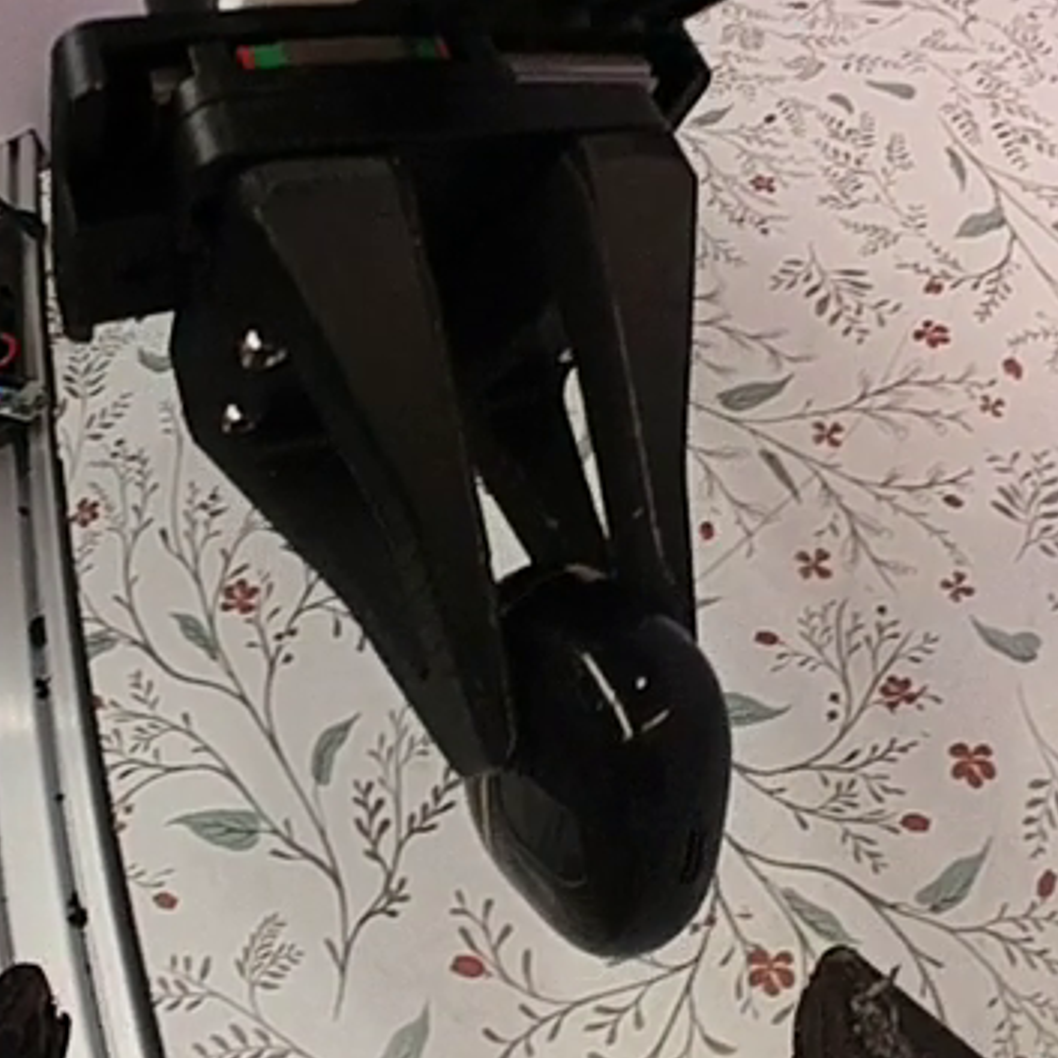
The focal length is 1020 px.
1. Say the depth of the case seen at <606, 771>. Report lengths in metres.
0.115 metres
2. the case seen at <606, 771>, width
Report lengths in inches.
1.1 inches
